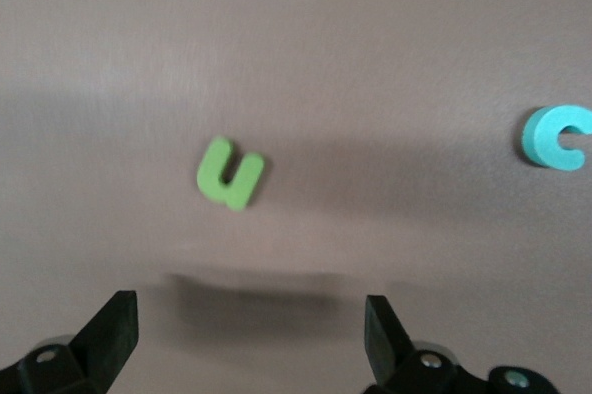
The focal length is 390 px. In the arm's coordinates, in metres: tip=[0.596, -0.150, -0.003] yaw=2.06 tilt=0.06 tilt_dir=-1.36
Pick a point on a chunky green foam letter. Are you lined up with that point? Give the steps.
Chunky green foam letter: at (234, 192)
Going straight down, the gripper lands at: (253, 307)
Offset right in the image ≈ -0.005 m
Offset up in the image ≈ 0.052 m
Image right, in the arm's axes = (cos(yaw), sin(yaw)) = (cos(2.06), sin(2.06)) = (-0.470, 0.883)
Image up, in the arm's axes = (-sin(yaw), cos(yaw)) = (-0.883, -0.470)
Move = offset right × image right + offset up × image up = -0.005 × (-0.470, 0.883) + 0.052 × (-0.883, -0.470) = (-0.044, -0.029) m
Goal = tip + move = (0.596, -0.150) + (-0.044, -0.029) = (0.552, -0.179) m
Distance to move = √((-0.044)² + (-0.029)²) = 0.053 m
Lined up (within 0.02 m)? 0.053 ≥ 0.02, so no
